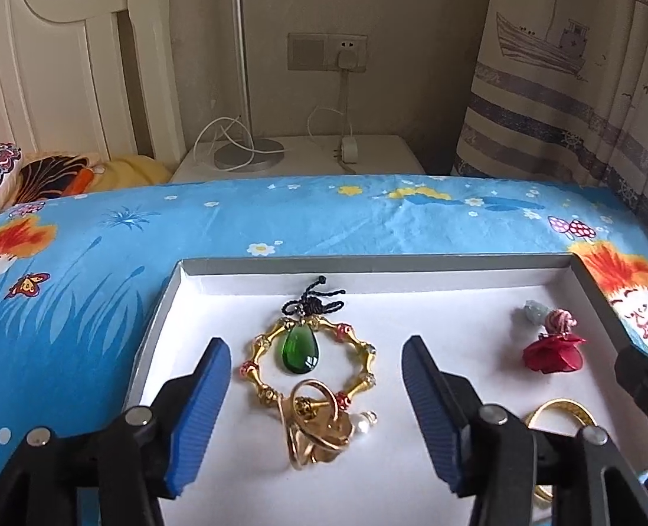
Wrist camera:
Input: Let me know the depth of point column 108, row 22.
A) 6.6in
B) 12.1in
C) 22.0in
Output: C)
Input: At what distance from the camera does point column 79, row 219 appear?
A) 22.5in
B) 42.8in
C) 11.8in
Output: C)
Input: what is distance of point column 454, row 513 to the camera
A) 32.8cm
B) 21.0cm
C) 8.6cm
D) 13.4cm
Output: D)
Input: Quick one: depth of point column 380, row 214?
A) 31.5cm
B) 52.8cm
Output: A)
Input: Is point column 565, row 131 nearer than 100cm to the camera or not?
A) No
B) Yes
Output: B)
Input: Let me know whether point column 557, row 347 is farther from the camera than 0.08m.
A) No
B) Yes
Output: B)
